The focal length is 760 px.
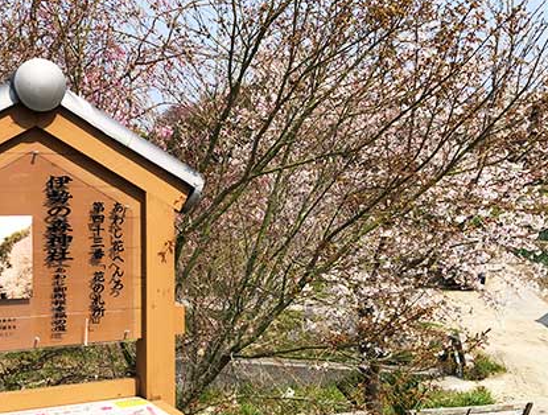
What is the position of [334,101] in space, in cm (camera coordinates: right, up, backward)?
(39, 68, -494)

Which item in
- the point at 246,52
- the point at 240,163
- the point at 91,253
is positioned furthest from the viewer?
the point at 240,163

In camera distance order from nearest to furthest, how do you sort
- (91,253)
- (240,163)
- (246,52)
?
(91,253) → (246,52) → (240,163)

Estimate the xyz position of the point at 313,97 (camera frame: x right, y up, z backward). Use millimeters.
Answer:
(217, 611, -4271)

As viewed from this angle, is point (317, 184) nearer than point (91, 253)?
No

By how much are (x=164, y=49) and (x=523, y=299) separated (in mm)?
17066

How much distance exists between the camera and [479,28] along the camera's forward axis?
4548 mm

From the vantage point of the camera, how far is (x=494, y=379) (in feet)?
39.4

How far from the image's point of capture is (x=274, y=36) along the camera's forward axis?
4.81 metres

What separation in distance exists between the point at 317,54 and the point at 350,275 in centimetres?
179

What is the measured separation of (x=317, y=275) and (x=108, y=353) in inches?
60.1

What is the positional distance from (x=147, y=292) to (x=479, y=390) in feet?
25.3

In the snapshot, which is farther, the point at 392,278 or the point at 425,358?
the point at 392,278

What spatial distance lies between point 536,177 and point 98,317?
15.6 ft

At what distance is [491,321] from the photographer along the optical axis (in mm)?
17233

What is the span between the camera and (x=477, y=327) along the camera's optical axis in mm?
16308

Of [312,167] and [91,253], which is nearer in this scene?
[91,253]

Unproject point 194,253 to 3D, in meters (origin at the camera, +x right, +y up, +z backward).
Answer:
(-0.48, -0.27, -4.56)

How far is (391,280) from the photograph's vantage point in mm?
6247

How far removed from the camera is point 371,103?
4856 millimetres

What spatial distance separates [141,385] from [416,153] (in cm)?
199

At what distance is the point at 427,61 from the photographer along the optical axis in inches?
167

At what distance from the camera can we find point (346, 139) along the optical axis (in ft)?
15.4
